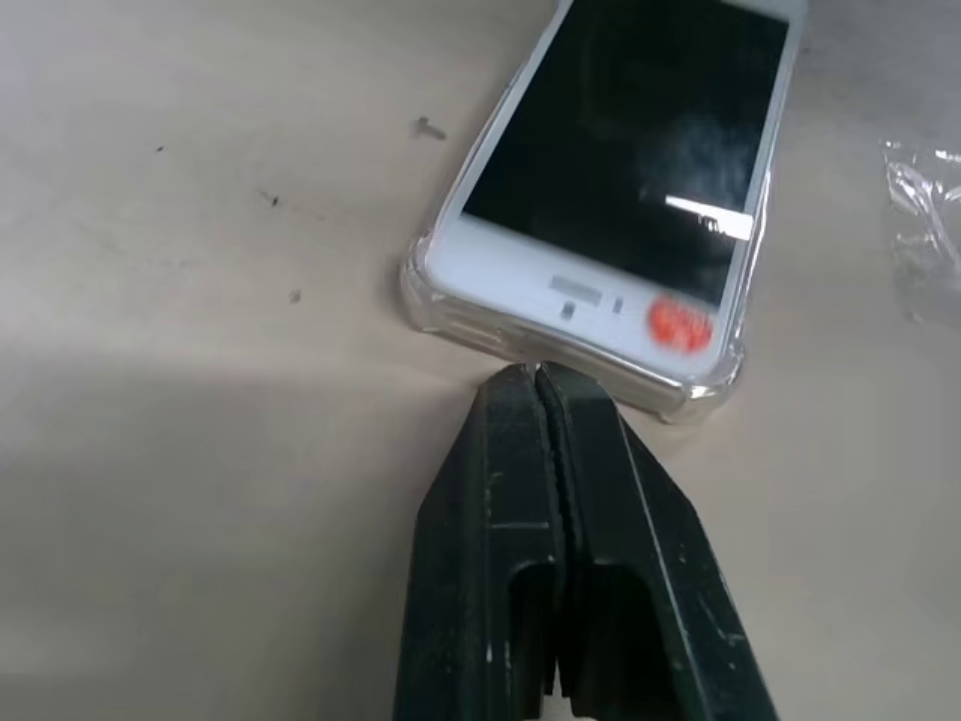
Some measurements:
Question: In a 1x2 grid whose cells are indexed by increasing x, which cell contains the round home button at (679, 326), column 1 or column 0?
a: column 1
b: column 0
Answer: a: column 1

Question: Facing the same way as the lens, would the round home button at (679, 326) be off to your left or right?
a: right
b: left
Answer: a: right

